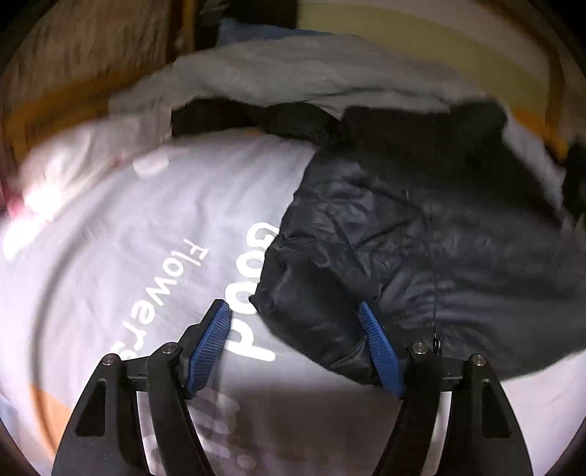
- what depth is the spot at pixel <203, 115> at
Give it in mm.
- 399 millimetres
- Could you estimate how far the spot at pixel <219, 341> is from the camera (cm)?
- 10.0 centimetres
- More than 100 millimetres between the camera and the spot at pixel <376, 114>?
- Yes
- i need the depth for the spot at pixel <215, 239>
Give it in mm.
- 174 millimetres
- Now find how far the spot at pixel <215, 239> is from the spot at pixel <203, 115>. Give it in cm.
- 37.2 centimetres
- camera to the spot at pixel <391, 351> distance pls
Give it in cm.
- 7.0 centimetres
